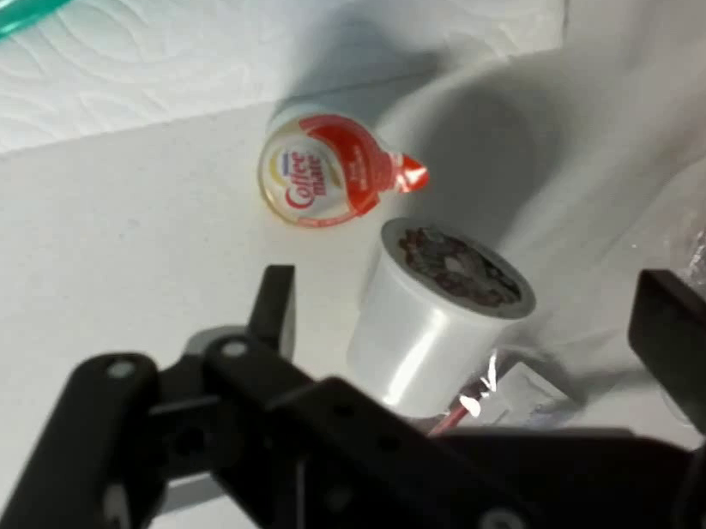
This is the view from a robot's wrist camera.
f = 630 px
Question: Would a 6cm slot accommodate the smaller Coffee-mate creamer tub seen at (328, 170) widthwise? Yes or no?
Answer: yes

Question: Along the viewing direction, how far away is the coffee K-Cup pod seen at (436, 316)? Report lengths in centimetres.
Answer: 17

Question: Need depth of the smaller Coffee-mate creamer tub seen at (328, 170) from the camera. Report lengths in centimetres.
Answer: 17

